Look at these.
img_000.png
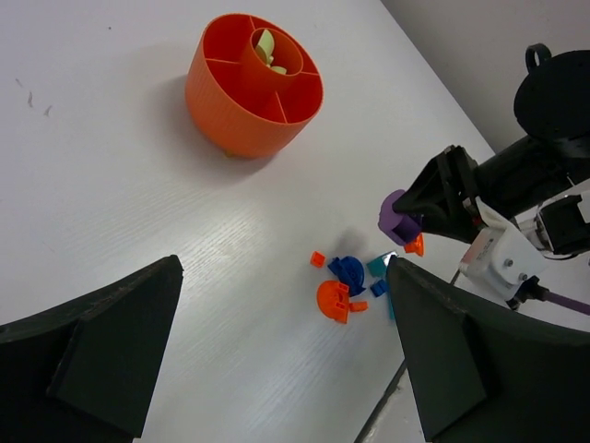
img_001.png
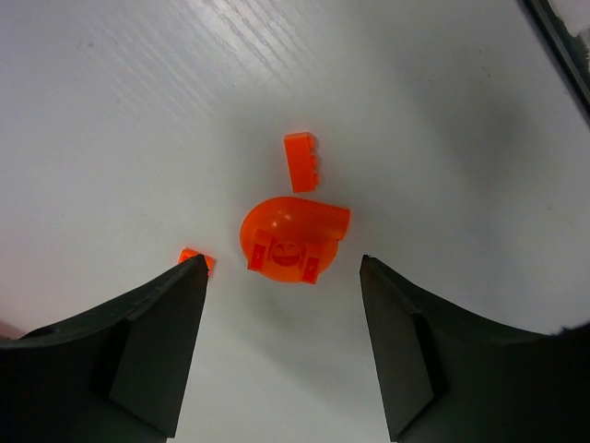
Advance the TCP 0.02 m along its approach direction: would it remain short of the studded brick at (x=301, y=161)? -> yes
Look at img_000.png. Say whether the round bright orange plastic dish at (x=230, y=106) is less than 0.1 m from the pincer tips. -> no
